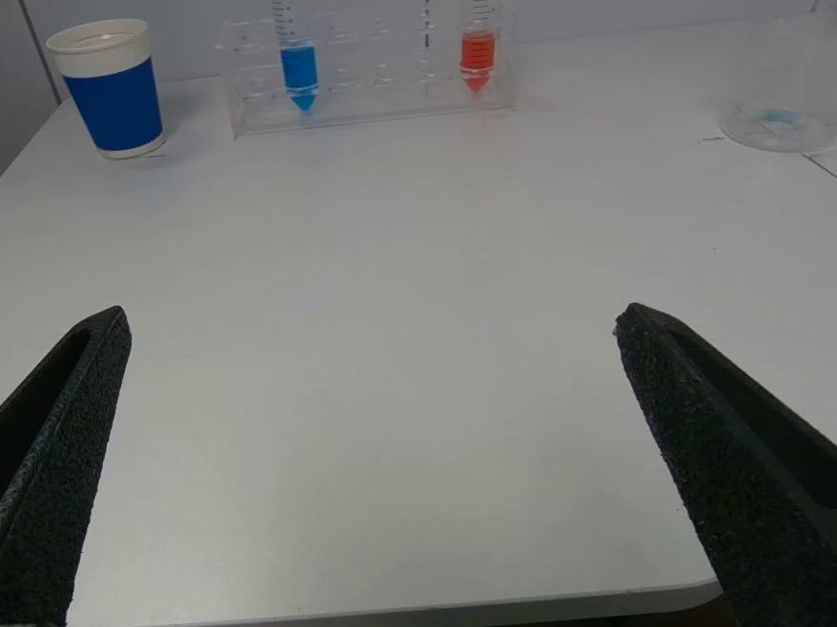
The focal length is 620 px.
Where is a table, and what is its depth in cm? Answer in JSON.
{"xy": [336, 404], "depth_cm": 29.0}
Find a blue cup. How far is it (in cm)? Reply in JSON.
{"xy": [110, 88], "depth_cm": 48.5}
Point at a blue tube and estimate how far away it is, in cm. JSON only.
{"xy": [299, 75], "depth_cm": 53.0}
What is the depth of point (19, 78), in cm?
70.8
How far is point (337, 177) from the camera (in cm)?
46.0
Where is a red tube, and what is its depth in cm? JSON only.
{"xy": [476, 52], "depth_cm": 49.6}
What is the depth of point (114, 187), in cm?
49.0
